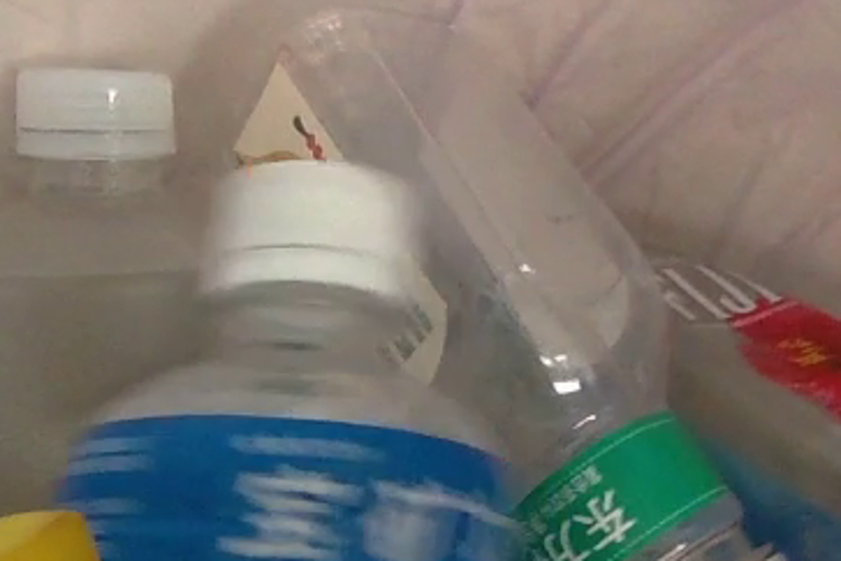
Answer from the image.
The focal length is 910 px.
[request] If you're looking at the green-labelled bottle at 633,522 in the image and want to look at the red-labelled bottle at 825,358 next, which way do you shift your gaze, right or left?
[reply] Right.
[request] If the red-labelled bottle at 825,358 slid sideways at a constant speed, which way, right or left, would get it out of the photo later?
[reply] Left.
